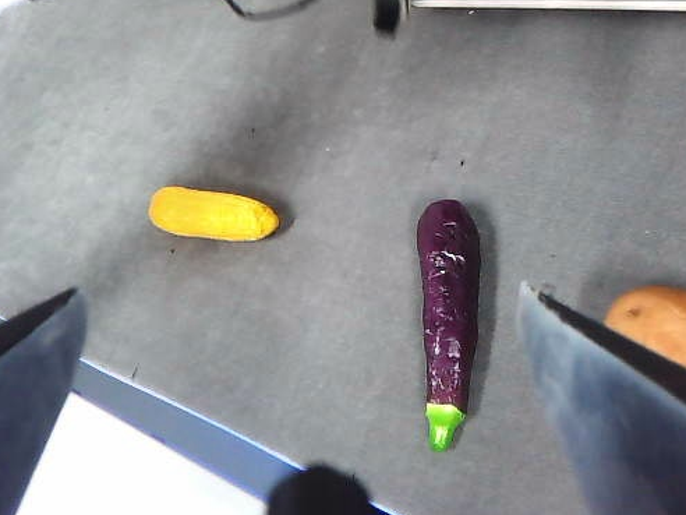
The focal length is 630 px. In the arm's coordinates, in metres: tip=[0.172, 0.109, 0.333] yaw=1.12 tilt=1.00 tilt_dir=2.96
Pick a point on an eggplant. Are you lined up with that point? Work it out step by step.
Eggplant: at (446, 229)
Going straight down, the gripper lands at: (509, 494)
Error right in the image ≈ -0.010 m
Error up in the image ≈ 0.161 m
Image right, in the arm's axes = (cos(yaw), sin(yaw)) = (cos(1.12), sin(1.12)) = (0.436, 0.900)
Image up, in the arm's axes = (-sin(yaw), cos(yaw)) = (-0.900, 0.436)
Move = error right × image right + error up × image up = -0.010 × (0.436, 0.900) + 0.161 × (-0.900, 0.436) = (-0.149, 0.061) m
Goal = tip + move = (0.172, 0.109) + (-0.149, 0.061) = (0.023, 0.170) m
Length of the move = √((-0.149)² + 0.061²) = 0.161 m
Lined up (within 0.02 m)? 0.161 ≥ 0.02, so no
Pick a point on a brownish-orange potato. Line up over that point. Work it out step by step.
Brownish-orange potato: at (669, 320)
Going straight down, the gripper lands at: (509, 494)
Error right in the image ≈ 0.104 m
Error up in the image ≈ 0.074 m
Image right, in the arm's axes = (cos(yaw), sin(yaw)) = (cos(1.12), sin(1.12)) = (0.436, 0.900)
Image up, in the arm's axes = (-sin(yaw), cos(yaw)) = (-0.900, 0.436)
Move = error right × image right + error up × image up = 0.104 × (0.436, 0.900) + 0.074 × (-0.900, 0.436) = (-0.021, 0.126) m
Goal = tip + move = (0.172, 0.109) + (-0.021, 0.126) = (0.151, 0.235) m
Length of the move = √((-0.021)² + 0.126²) = 0.128 m
Lined up before the move (within 0.02 m)? 0.128 ≥ 0.02, so no
